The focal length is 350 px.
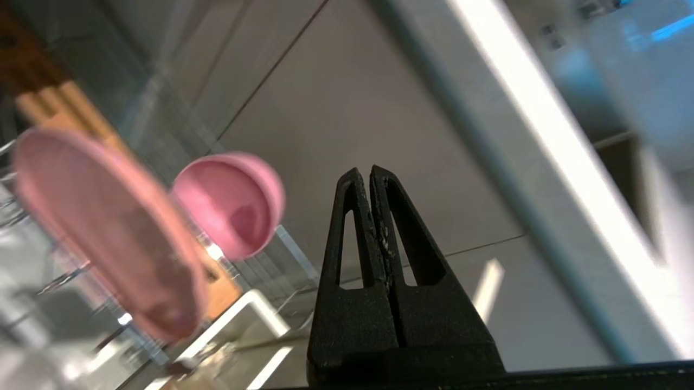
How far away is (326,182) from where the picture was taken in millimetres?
477

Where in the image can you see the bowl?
(227,203)

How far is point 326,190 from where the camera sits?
1.592ft
